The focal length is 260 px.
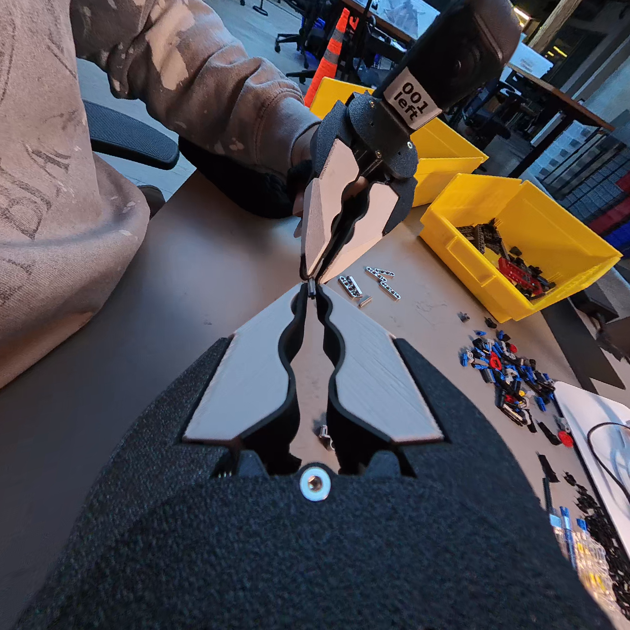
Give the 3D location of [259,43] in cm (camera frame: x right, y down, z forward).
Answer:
(-65.4, -321.1, 312.6)

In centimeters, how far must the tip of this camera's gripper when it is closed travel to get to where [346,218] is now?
8.3

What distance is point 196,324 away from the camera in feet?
0.712

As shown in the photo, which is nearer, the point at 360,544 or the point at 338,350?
the point at 360,544

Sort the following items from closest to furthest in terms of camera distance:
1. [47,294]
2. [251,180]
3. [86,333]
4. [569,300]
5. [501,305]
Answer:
[47,294] → [86,333] → [251,180] → [501,305] → [569,300]

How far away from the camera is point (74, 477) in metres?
0.143

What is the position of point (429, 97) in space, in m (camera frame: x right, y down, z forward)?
(0.081, -0.153, 0.186)

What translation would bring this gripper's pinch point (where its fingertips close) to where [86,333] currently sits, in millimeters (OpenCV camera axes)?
(-159, 27, 31)

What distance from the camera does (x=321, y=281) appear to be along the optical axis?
0.167 meters

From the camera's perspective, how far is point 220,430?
0.215ft

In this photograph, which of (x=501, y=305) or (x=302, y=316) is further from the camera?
(x=501, y=305)

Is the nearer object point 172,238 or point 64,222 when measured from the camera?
point 64,222

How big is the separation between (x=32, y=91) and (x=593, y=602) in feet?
0.911

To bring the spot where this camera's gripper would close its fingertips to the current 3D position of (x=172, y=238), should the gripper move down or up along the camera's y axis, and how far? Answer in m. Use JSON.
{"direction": "up", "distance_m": 0.060}

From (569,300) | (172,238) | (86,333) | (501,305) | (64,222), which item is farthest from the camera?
(569,300)

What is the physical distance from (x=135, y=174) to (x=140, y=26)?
0.409m

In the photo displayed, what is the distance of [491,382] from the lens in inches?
11.76

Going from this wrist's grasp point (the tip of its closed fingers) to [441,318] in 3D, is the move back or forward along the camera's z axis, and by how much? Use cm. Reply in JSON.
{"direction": "forward", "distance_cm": 18.9}

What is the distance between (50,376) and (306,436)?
0.556 feet

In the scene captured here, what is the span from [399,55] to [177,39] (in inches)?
100.22

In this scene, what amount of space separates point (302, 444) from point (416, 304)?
0.230 meters

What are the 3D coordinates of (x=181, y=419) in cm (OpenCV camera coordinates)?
(-3.4, 2.7, 6.8)

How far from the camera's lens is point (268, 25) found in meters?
3.728

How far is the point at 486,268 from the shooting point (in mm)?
361

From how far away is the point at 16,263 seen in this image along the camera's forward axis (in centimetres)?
12.4

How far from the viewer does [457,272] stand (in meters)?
0.404

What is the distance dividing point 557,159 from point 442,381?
21.461 ft
